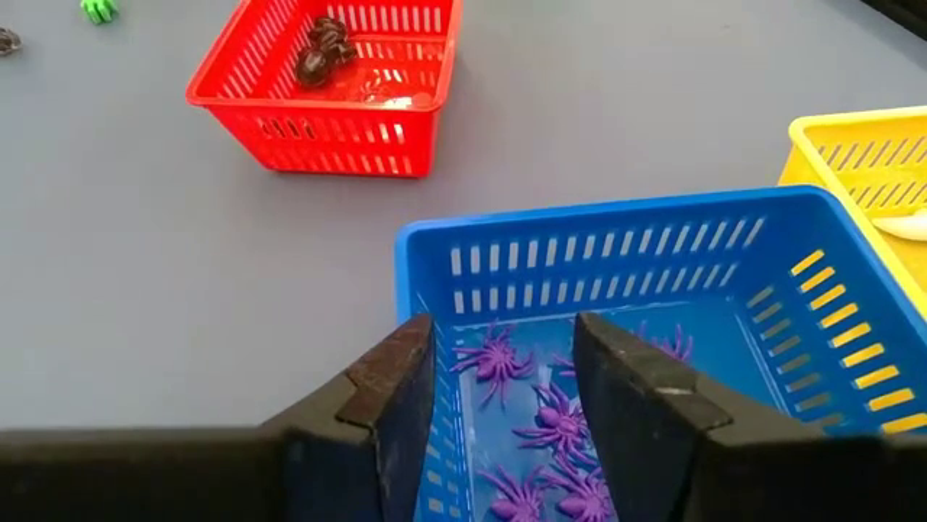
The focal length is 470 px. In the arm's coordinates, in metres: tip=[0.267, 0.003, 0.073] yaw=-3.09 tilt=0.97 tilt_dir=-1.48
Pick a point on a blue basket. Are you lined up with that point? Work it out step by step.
Blue basket: at (784, 303)
Where the gripper would land if lowered straight down: (499, 434)
Gap right in the image: about 0.110 m
Gap up in the image: about 0.042 m
Image right, in the arm's axes = (cos(yaw), sin(yaw)) = (cos(-3.09), sin(-3.09)) = (-0.999, -0.052)
Image up, in the arm's axes = (-sin(yaw), cos(yaw)) = (0.052, -0.999)
Move = gap right * image right + gap up * image up = 0.110 * (-0.999, -0.052) + 0.042 * (0.052, -0.999) = (-0.108, -0.048) m
Target = tip + move = (0.267, 0.003) + (-0.108, -0.048) = (0.159, -0.045) m
Distance to move = sqrt((-0.108)^2 + (-0.048)^2) = 0.118 m
Lined up (within 0.02 m)? 0.118 >= 0.02, so no
